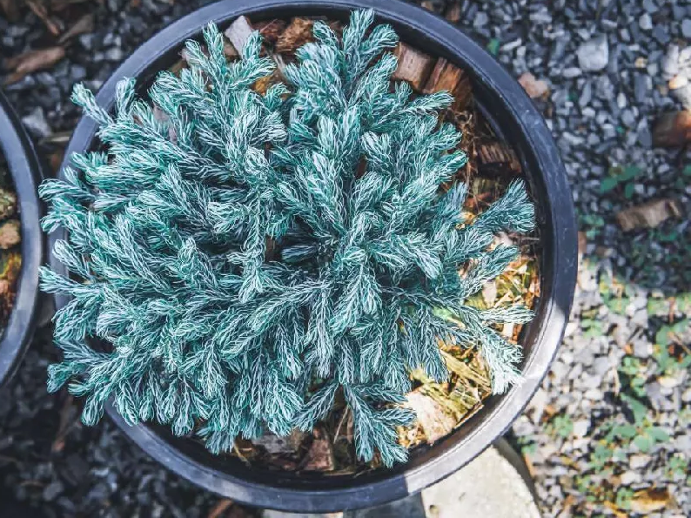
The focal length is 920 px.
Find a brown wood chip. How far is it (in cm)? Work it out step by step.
Position in the image: (648, 214)
Edge pixels: (618, 222), (679, 206)
Size in pixels = √((679 - 618)² + (222 - 206)²) = 63 px
True size ≈ 4.2 cm
Distance = focal length × true size / size in pixels = 920 × 4.2 / 63 = 61.3 cm
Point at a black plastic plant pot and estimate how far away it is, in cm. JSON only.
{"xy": [548, 217], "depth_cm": 48.9}
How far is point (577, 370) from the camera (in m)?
0.63
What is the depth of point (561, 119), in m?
0.63
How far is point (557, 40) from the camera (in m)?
0.63
